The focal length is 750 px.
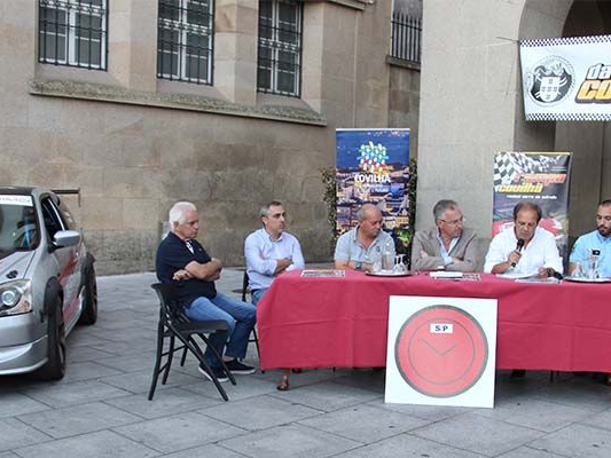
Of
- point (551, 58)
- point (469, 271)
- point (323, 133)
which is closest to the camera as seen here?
point (469, 271)

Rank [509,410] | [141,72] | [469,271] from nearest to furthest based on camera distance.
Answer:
[509,410] → [469,271] → [141,72]

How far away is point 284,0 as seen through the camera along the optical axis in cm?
1521

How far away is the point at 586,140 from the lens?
11.9m

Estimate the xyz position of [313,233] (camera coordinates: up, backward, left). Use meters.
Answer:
(-0.08, -15.72, -0.16)

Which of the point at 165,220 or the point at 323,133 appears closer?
the point at 165,220

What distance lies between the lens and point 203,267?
6101 millimetres

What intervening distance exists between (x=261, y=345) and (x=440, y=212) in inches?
87.6

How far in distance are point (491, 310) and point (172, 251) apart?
2.54m

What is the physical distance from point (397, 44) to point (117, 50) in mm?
7110

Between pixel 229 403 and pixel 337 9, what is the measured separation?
11.8 meters

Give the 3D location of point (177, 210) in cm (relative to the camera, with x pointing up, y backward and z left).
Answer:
(16, -613, 106)

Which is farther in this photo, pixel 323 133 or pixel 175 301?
pixel 323 133

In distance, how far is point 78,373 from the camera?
6297mm

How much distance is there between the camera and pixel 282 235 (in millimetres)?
6943

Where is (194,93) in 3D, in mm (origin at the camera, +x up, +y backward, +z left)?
(2514, -13717, 2060)

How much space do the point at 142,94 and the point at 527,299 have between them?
8.85 meters

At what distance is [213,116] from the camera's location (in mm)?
13757

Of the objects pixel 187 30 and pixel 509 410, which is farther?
pixel 187 30

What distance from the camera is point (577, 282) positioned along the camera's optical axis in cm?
568

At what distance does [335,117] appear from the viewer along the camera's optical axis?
15858 millimetres

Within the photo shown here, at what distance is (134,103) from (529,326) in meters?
8.81

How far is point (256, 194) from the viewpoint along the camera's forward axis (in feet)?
48.0
